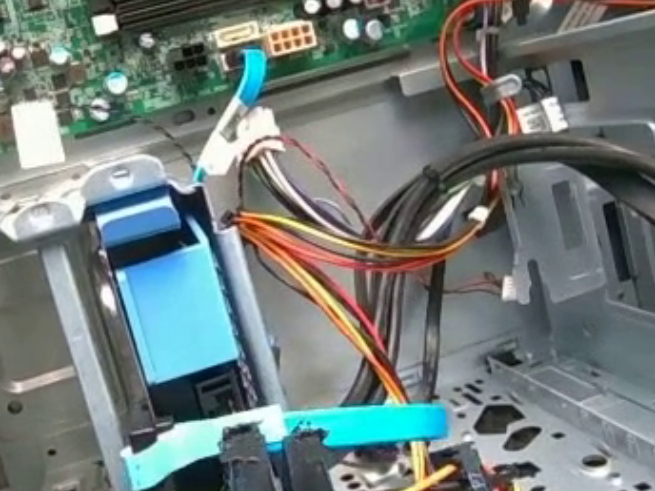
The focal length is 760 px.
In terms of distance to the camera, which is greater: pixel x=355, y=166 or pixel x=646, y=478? Pixel x=355, y=166
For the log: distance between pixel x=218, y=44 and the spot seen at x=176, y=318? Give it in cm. Approx. 16.2 cm
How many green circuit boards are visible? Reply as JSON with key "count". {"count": 1}
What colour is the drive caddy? Blue
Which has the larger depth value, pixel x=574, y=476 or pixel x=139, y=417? Pixel x=574, y=476
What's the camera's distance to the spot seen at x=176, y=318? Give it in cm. Approx. 16.3 cm
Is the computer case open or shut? Open
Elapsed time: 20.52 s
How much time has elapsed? The elapsed time is 20.52 s.
